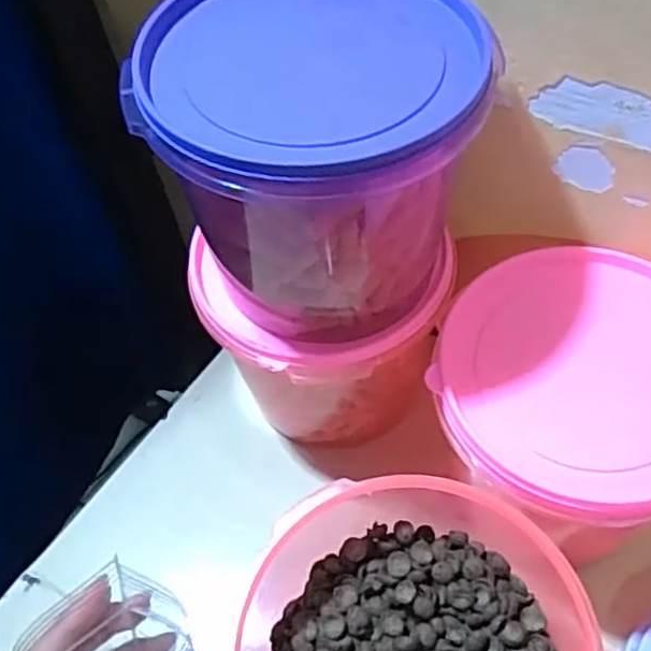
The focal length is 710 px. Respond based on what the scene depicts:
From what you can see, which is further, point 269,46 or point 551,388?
point 551,388

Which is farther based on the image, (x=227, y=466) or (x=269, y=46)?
(x=227, y=466)

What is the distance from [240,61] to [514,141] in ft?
0.70

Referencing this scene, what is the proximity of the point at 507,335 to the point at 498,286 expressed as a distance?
0.04m

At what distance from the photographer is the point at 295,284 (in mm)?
464

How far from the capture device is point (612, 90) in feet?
1.49

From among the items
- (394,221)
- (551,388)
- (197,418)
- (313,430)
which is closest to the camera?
(394,221)

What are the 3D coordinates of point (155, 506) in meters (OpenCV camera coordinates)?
(-0.157, 0.167, 0.656)

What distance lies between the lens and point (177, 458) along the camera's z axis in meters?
0.69

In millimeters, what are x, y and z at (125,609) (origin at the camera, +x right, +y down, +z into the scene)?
(-82, 116, 289)

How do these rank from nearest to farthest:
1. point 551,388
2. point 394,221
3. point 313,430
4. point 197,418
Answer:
point 394,221 → point 551,388 → point 313,430 → point 197,418

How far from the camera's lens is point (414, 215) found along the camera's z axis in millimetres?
444

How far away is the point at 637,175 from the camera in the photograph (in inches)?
19.14

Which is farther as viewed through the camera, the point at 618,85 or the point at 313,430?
the point at 313,430

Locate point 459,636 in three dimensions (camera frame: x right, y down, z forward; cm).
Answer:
(8.8, 20.4, 45.3)

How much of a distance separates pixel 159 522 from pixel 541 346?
1.238ft

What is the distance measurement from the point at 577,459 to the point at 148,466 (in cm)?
40.3

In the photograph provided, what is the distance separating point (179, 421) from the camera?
0.71 m

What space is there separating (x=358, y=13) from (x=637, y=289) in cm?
27.9

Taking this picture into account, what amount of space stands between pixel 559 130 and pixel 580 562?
1.116 ft

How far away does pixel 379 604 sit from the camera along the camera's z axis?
46.9 cm

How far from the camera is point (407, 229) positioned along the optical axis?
450mm

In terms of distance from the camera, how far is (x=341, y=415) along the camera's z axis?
0.63m
